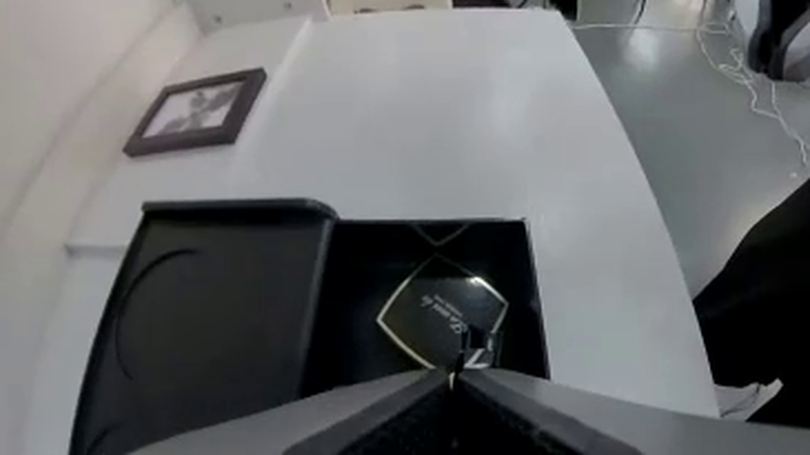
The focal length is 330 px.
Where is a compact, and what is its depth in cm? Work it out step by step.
Location: (442, 316)
Edges: (411, 358), (486, 283)
Span in the image = √((486 − 411)² + (358 − 283)²) = 106 px
Actual span ≈ 6.5 cm
Depth = focal length × actual span ÷ span in the image = 330 × 6.5 ÷ 106 = 20.2 cm
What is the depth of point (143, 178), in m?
0.277
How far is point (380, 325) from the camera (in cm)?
19.6
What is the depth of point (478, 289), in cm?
20.7
